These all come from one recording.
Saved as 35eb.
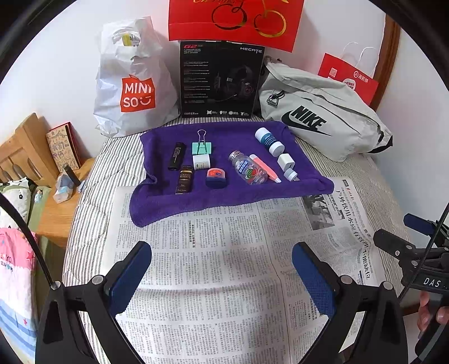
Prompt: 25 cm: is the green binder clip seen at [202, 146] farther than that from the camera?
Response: Yes.

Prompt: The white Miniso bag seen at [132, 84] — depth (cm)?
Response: 28.3

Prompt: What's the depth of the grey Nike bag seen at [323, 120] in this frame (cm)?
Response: 35.9

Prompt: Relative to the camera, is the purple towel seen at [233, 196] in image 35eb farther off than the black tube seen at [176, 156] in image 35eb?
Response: No.

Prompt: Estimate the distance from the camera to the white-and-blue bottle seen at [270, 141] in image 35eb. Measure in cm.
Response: 36.8

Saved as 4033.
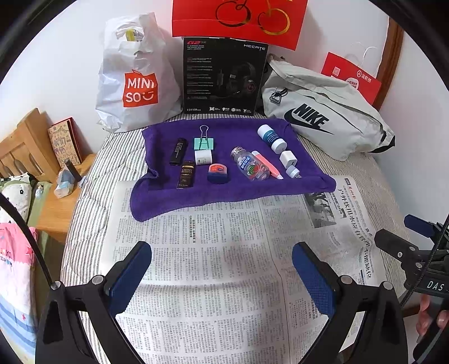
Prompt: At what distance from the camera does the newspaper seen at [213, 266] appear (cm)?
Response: 23.0

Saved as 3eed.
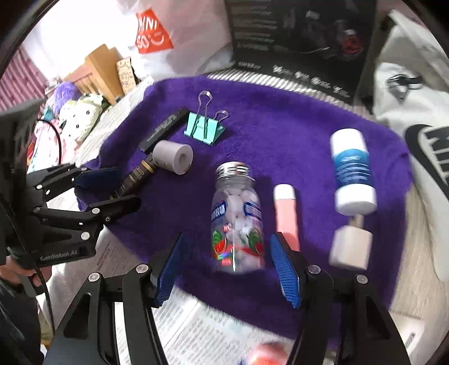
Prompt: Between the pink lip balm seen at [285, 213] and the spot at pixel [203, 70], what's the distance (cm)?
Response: 28.0

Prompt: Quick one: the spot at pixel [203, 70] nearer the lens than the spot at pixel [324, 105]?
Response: No.

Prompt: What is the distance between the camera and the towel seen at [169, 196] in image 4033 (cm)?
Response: 25.8

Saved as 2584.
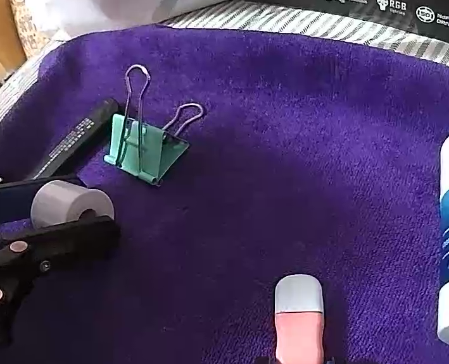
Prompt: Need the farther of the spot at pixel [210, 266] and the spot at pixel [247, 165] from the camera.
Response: spot at pixel [247, 165]

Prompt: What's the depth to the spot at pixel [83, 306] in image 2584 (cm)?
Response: 15.8

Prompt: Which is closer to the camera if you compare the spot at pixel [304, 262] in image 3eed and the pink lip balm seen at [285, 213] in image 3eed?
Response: spot at pixel [304, 262] in image 3eed

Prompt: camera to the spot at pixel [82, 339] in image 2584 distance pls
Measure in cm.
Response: 14.8

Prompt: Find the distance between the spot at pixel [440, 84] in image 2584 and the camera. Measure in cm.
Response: 14.1

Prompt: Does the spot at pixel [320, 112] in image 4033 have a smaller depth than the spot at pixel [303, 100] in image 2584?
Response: No.

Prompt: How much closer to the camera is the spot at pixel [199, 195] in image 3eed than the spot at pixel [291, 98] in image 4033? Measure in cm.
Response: 23.4

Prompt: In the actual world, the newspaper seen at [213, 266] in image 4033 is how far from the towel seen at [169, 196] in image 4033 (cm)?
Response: 12.5

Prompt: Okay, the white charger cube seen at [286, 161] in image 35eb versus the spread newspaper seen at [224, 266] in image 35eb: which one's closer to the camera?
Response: spread newspaper

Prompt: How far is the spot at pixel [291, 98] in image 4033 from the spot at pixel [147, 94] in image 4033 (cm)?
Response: 36.9

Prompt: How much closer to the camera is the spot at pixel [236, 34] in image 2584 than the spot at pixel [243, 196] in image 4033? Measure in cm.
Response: 10.2

